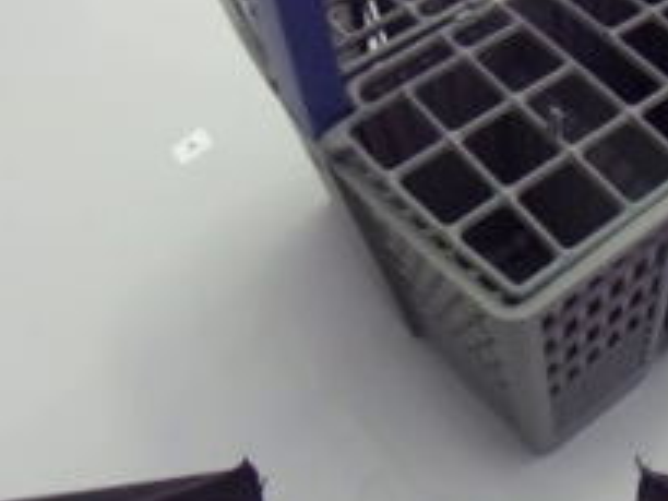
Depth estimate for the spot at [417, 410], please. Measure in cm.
25.7 cm
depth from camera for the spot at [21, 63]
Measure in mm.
450 mm
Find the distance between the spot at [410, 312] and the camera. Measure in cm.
25.2 cm
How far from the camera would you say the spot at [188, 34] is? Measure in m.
0.405 m
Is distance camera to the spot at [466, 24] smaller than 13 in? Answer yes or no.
yes
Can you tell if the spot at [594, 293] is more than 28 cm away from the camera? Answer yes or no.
no
